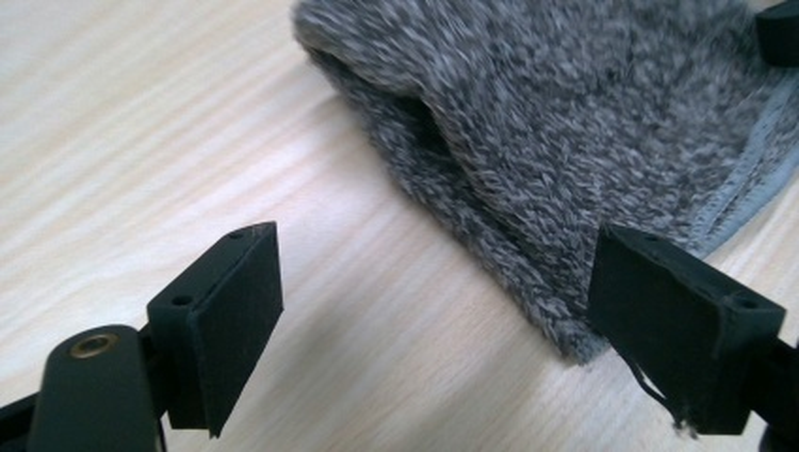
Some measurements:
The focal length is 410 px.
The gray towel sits 5 inches from the camera.
